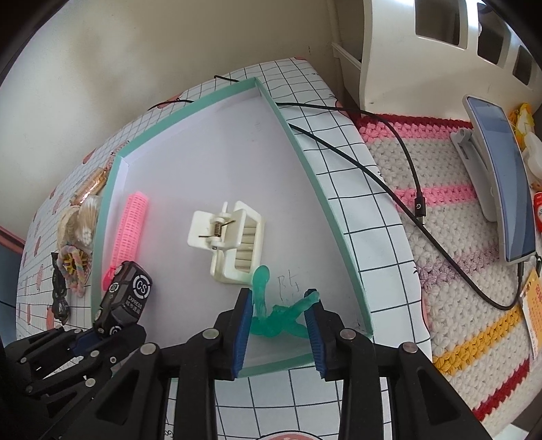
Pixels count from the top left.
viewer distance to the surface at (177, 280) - 0.16 m
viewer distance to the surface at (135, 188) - 0.23 m
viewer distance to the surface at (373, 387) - 0.04 m
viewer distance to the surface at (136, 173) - 0.25 m
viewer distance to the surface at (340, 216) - 0.15 m
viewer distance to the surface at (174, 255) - 0.17 m
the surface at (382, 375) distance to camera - 0.06 m
